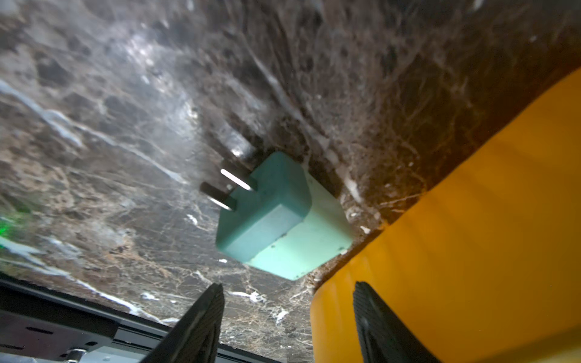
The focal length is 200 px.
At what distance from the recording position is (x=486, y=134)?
9.0 centimetres

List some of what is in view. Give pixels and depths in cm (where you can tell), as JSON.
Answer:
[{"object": "marble table", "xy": [126, 125], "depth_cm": 7.3}, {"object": "teal-green plug", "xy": [277, 216], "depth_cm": 7.0}, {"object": "yellow tray", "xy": [471, 236]}]

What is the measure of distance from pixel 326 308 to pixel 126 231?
13.1cm

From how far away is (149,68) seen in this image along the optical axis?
64 mm

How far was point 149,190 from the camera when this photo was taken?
0.297 ft

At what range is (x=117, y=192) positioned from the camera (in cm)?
9.0

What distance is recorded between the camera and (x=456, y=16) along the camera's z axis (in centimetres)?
6.4

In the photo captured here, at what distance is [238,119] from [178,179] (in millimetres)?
38

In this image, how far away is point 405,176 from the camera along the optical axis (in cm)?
10.0

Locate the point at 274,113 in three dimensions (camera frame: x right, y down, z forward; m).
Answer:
(-0.004, -0.022, 0.076)

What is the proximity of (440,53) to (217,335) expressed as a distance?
13.4 centimetres

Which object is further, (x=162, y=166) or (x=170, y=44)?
(x=162, y=166)

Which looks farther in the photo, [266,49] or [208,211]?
[208,211]

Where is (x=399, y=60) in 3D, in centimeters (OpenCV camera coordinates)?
(3.9, -3.7, 6.9)

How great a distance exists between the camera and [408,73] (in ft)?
0.236

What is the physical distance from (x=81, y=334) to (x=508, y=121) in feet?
0.920

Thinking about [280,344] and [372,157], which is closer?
[372,157]

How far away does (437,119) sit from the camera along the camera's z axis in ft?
0.275
